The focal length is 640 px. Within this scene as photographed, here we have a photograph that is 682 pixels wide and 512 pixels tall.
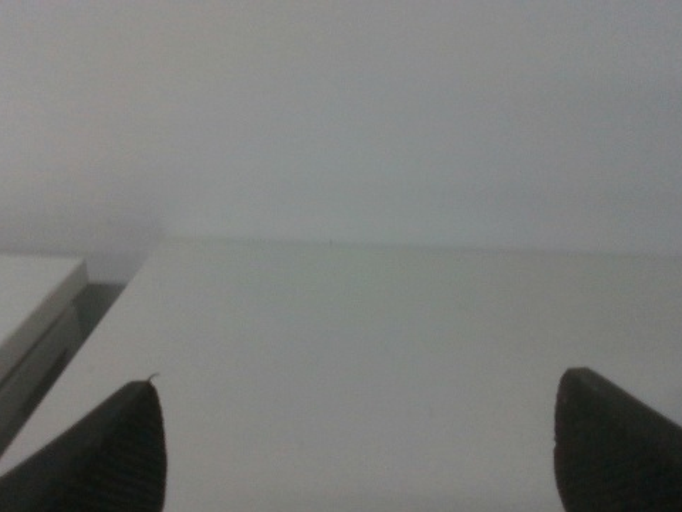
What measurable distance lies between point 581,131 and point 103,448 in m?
0.583

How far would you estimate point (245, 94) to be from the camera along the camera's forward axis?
1.944 feet

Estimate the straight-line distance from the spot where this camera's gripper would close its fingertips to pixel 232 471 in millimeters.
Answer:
270

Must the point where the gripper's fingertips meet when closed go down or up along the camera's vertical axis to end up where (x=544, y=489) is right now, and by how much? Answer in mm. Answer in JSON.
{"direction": "down", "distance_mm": 100}

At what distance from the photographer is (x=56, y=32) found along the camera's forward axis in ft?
1.898

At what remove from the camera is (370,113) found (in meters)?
0.594

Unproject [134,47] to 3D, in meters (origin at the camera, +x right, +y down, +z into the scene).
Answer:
(-0.185, -0.186, 0.580)

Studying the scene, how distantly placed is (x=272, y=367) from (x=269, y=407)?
44 millimetres

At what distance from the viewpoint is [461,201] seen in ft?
2.059

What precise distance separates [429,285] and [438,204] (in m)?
0.100

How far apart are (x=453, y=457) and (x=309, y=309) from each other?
19.1 centimetres

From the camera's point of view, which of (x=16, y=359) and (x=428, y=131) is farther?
(x=428, y=131)

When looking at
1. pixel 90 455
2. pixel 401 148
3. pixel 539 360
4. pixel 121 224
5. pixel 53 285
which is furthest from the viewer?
pixel 121 224

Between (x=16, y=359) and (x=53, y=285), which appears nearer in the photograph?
(x=16, y=359)

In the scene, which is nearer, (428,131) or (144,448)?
(144,448)

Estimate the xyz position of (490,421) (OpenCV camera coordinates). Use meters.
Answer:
(0.095, 0.105, 0.406)

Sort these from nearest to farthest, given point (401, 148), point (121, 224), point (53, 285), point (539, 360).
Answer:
point (539, 360) < point (53, 285) < point (401, 148) < point (121, 224)

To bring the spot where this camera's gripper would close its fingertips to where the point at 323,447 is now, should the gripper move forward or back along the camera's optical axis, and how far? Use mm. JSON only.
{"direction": "forward", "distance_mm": 263}

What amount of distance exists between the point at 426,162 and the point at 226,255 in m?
0.211

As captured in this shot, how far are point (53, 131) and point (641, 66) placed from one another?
543 millimetres

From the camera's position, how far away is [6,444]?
0.475 metres

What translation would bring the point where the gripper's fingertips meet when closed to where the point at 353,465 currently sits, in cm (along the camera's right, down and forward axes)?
(0.2, 9.1, 25.1)

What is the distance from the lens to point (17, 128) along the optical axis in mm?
619

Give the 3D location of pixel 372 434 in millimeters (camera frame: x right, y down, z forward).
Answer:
(20, 109, 393)

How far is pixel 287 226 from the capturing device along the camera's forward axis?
0.648m

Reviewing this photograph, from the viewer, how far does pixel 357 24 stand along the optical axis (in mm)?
561

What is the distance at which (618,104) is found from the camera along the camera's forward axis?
0.584 meters
